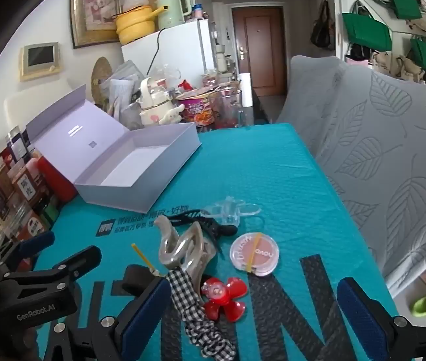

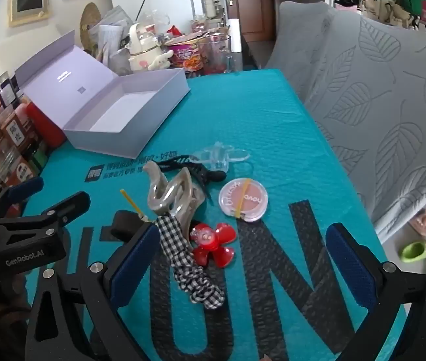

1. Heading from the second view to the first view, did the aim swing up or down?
Up.
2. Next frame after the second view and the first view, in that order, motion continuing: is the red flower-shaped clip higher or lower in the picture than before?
Lower.
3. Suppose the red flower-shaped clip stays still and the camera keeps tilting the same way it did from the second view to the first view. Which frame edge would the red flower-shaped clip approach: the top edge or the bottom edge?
The bottom edge.
